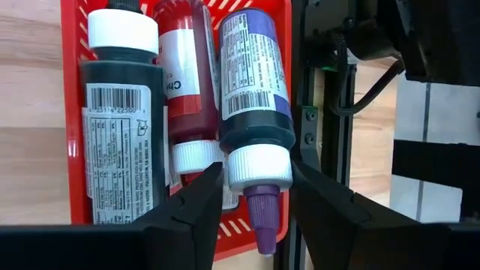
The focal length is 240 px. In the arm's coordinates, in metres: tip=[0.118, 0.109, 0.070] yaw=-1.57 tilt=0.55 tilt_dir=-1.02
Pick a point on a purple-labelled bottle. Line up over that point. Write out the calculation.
Purple-labelled bottle: at (255, 112)
Going straight down, the gripper lands at: (263, 174)
Gap right in the picture ≈ -0.007 m
Gap up in the picture ≈ 0.027 m
Picture right, in the arm's axes = (cos(yaw), sin(yaw)) = (cos(-1.57), sin(-1.57)) = (0.001, -1.000)
Picture up, in the arm's axes = (-sin(yaw), cos(yaw)) = (1.000, 0.001)
Move = gap right × picture right + gap up × picture up = -0.007 × (0.001, -1.000) + 0.027 × (1.000, 0.001) = (0.027, 0.007) m
New position = tip + move = (0.118, 0.109) + (0.027, 0.007) = (0.145, 0.116) m
Length of the move = √(0.027² + 0.007²) = 0.028 m
Lined up to begin with (within 0.02 m)? 0.028 ≥ 0.02, so no
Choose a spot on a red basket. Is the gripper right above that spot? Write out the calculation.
Red basket: at (69, 112)
Going straight down, the gripper lands at: (263, 174)
Gap right in the picture ≈ -0.075 m
Gap up in the picture ≈ 0.027 m
Picture right, in the arm's axes = (cos(yaw), sin(yaw)) = (cos(-1.57), sin(-1.57)) = (0.001, -1.000)
Picture up, in the arm's axes = (-sin(yaw), cos(yaw)) = (1.000, 0.001)
Move = gap right × picture right + gap up × picture up = -0.075 × (0.001, -1.000) + 0.027 × (1.000, 0.001) = (0.027, 0.075) m
New position = tip + move = (0.118, 0.109) + (0.027, 0.075) = (0.145, 0.184) m
Length of the move = √(0.027² + 0.075²) = 0.080 m
Lined up (within 0.02 m)? 0.080 ≥ 0.02, so no
